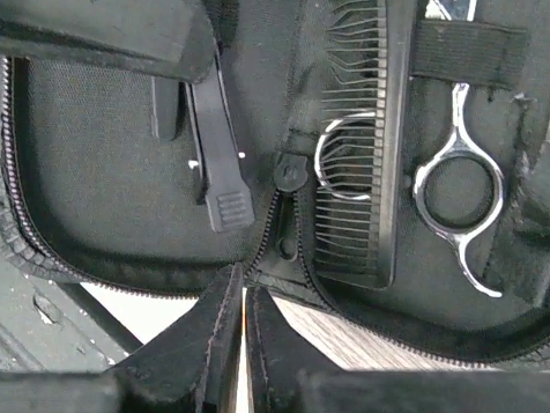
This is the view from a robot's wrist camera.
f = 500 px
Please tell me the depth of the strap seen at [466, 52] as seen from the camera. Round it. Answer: 5 in
